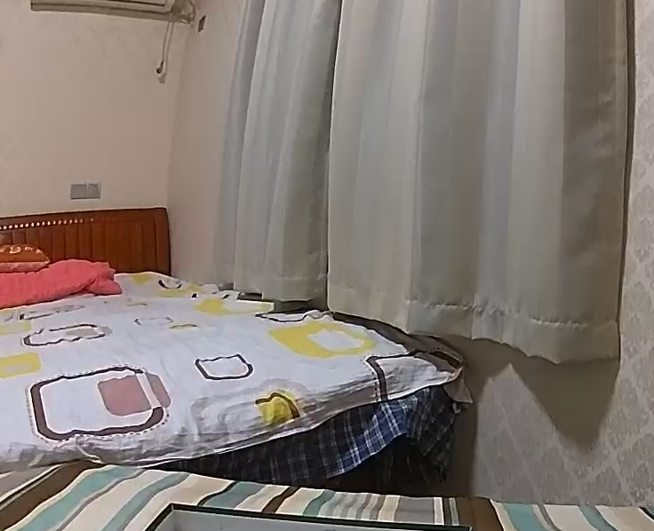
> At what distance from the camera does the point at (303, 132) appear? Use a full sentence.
The point at (303, 132) lies at roughly 160.8 centimeters from the camera.
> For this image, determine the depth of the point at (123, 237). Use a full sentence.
The camera is separated from the point at (123, 237) by 285.9 centimeters.
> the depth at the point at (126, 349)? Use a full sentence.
The point at (126, 349) appears at a camera distance of 120.6 centimeters.
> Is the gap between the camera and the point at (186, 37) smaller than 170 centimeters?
Nope
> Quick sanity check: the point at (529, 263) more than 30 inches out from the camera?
Yep
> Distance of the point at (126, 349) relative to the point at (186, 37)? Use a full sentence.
The real-world distance between the point at (186, 37) and the point at (126, 349) is approximately 240.5 centimeters.
